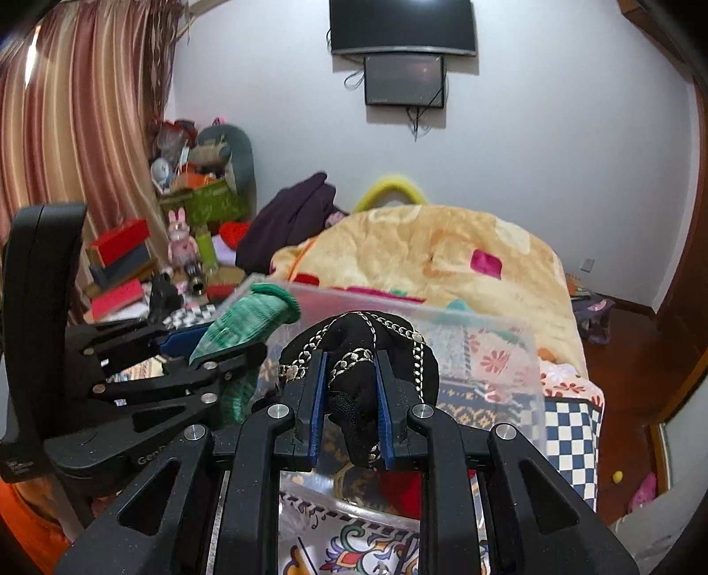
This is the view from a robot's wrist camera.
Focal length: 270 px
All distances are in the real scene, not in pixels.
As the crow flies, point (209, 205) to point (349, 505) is 162.8 cm.
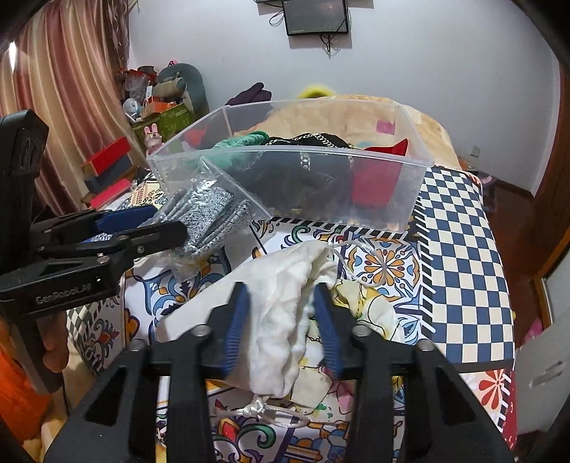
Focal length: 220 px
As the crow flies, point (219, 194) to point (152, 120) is 164.1 cm.
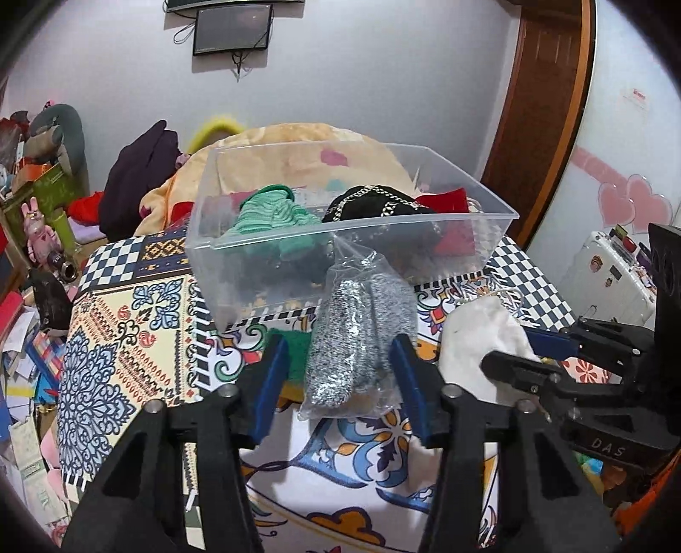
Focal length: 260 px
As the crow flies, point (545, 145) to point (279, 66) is 190.8 cm.
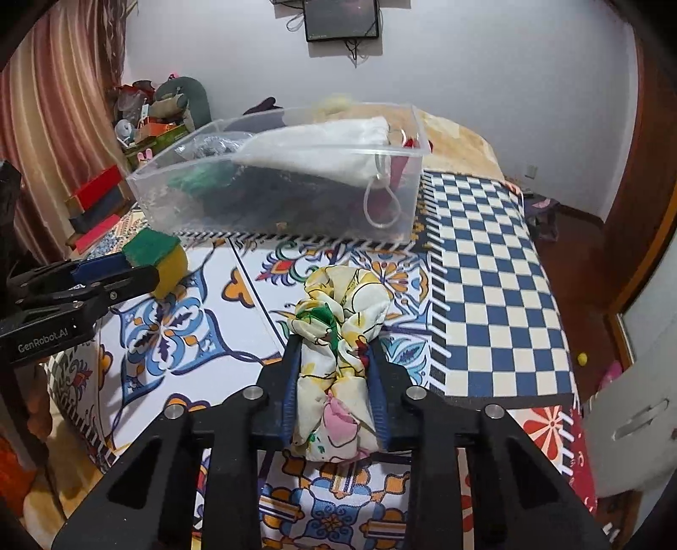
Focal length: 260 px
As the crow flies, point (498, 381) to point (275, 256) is 16.8 cm.
